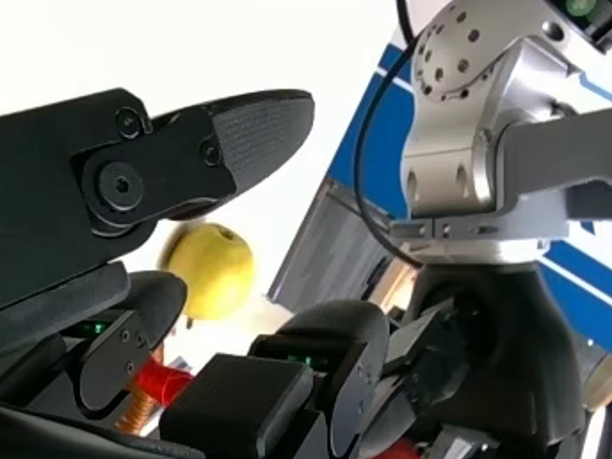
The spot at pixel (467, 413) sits 33 cm from the camera.
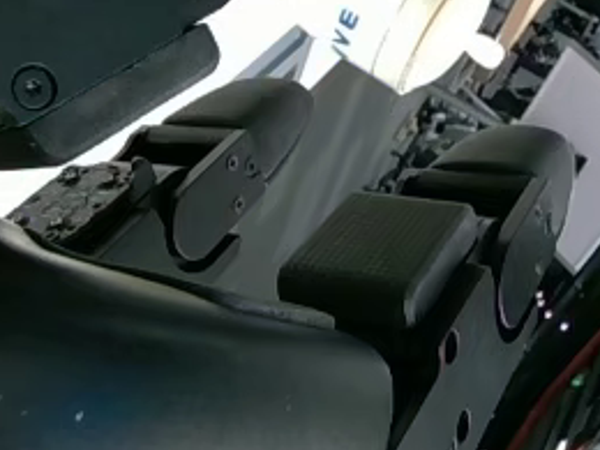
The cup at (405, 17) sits 63 cm from the camera.
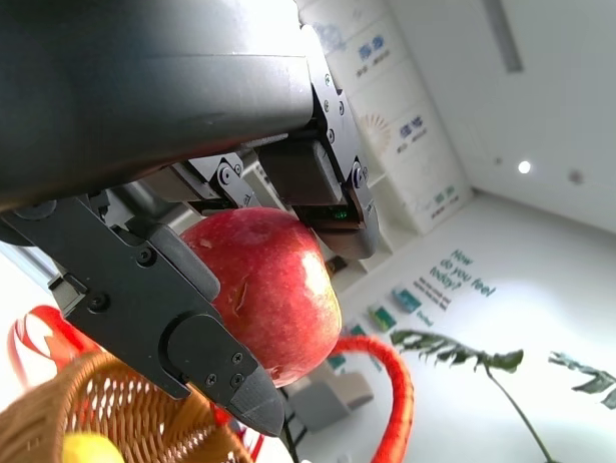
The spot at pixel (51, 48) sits 5 cm from the camera.
